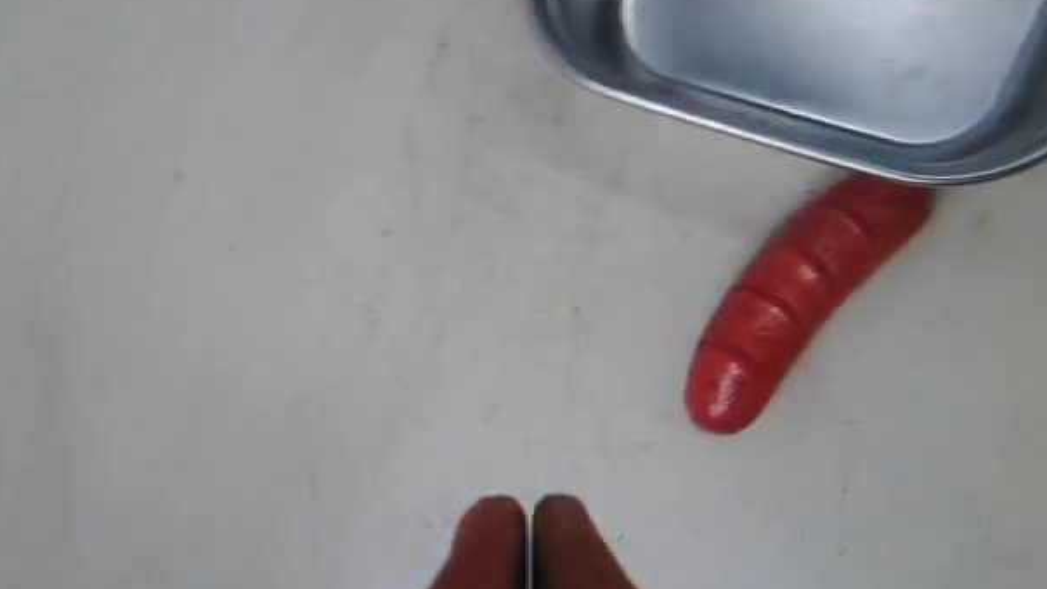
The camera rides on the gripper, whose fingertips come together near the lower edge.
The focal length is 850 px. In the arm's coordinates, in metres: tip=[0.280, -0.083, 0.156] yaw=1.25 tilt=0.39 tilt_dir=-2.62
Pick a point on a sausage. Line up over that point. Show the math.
Sausage: at (819, 258)
Going straight down, the gripper lands at: (674, 380)
Error right in the image ≈ 0.042 m
Error up in the image ≈ 0.040 m
Image right, in the arm's axes = (cos(yaw), sin(yaw)) = (cos(1.25), sin(1.25)) = (0.315, 0.949)
Image up, in the arm's axes = (-sin(yaw), cos(yaw)) = (-0.949, 0.315)
Move = error right × image right + error up × image up = 0.042 × (0.315, 0.949) + 0.040 × (-0.949, 0.315) = (-0.025, 0.052) m
Target = tip + move = (0.280, -0.083) + (-0.025, 0.052) = (0.255, -0.031) m
Length of the move = √((-0.025)² + 0.052²) = 0.058 m
Lined up before the move (within 0.02 m)? 0.058 ≥ 0.02, so no
